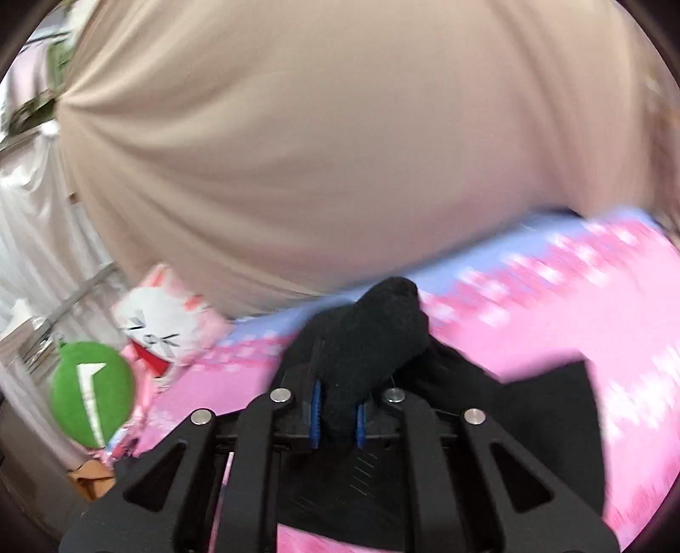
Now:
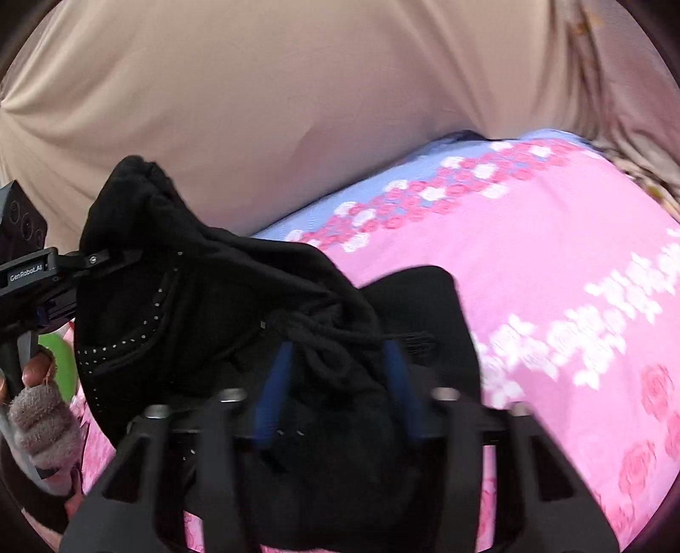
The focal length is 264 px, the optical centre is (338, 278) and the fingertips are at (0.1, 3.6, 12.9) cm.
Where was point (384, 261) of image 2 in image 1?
[527, 339]
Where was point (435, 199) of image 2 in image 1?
[554, 281]
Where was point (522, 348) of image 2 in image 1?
[619, 412]
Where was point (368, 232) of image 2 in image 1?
[503, 308]
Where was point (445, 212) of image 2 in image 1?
[564, 294]
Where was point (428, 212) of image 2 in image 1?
[550, 293]
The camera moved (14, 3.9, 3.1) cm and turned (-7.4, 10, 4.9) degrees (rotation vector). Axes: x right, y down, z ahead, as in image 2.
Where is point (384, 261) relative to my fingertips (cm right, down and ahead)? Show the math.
Same point in image 1: (527, 339)
Lens distortion: too large to triangulate
Depth by eye ≈ 27.5 cm
Right of the camera = (x - centre x) * depth / focal length = (384 - 338) * 27.5 / 264 = 4.8 cm
Down from the camera = (y - centre y) * depth / focal length = (261 - 278) * 27.5 / 264 = -1.8 cm
Offset = (right, down, depth) - fingertips = (4.8, -1.8, 27.5) - (0.1, 3.6, 12.9) = (4.7, -5.4, 14.6) cm
Between the fingers? no
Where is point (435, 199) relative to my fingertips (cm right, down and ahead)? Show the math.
Same point in image 1: (554, 281)
Lens distortion: too large to triangulate
Depth by eye ≈ 31.3 cm
Right of the camera ≈ 12.6 cm
Down from the camera ≈ -10.2 cm
Offset = (right, down, depth) - fingertips = (12.6, -10.2, 31.3) - (0.1, 3.6, 12.9) = (12.5, -13.8, 18.4) cm
Between the fingers? no
